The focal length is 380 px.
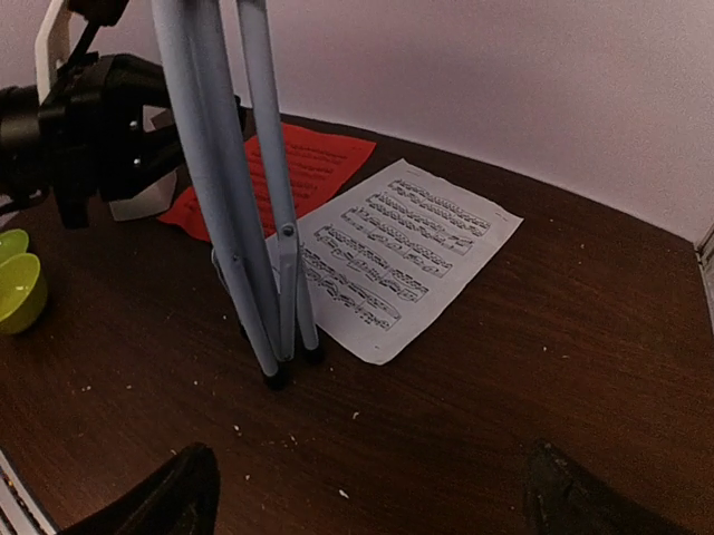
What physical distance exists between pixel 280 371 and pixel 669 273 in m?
0.524

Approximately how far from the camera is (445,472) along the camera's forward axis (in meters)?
0.265

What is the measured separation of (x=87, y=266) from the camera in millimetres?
411

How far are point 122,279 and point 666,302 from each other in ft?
2.256

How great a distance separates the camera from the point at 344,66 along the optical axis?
0.609 meters

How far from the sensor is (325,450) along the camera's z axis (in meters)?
0.278

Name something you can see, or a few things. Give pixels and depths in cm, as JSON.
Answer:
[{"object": "brown tabletop", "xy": [446, 424], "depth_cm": 29.4}]

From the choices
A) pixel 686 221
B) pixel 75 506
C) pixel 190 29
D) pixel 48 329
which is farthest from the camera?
pixel 686 221

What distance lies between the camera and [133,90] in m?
0.141

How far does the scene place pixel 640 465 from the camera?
0.248m

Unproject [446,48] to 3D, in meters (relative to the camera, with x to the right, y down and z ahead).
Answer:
(0.130, -0.335, 0.510)

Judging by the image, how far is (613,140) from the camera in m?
0.470

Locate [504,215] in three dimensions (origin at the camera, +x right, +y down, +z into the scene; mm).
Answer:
(191, -67, 483)

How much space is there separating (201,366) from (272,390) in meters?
0.076

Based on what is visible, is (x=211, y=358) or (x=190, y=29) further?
(x=211, y=358)

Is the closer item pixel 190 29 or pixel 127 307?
pixel 190 29

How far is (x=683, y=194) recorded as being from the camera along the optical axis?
45.0 cm

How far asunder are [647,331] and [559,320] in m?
0.124
